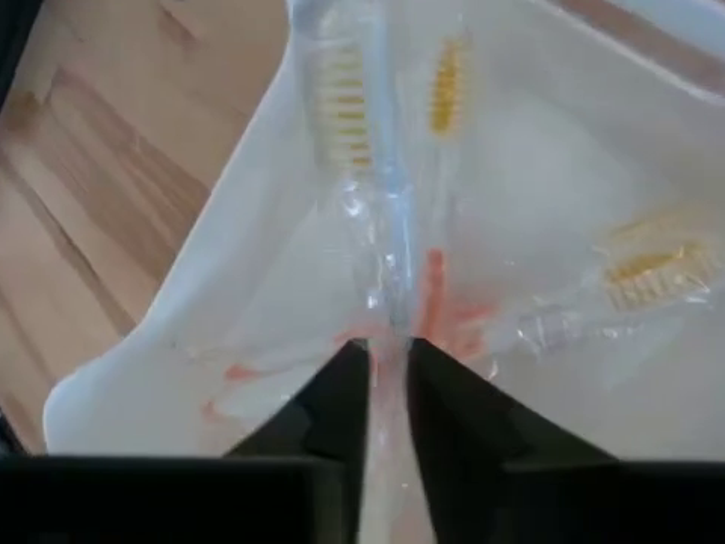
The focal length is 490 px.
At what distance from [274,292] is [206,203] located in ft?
0.17

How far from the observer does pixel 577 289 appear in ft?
0.50

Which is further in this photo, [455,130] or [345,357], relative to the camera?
[455,130]

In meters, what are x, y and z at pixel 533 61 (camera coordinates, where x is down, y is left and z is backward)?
(-0.065, -0.053, -0.154)

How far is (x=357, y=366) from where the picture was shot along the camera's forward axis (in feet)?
0.28

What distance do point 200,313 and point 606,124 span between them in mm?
169

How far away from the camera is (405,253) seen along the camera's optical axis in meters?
0.17

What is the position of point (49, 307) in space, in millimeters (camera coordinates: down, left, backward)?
(21, 181, -271)

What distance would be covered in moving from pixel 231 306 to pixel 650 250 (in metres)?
0.15

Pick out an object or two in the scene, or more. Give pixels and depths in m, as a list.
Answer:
- toothbrush (385,227): 0.177 m

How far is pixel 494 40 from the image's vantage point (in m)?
0.16

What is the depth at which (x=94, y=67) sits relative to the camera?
0.24 meters

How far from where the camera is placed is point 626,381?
149 mm

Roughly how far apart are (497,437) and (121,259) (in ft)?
0.75

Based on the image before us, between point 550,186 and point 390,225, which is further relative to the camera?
point 390,225

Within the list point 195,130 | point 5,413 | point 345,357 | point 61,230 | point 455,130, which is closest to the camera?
point 345,357

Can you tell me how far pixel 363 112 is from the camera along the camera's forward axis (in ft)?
0.57

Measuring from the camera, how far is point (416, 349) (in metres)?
0.10
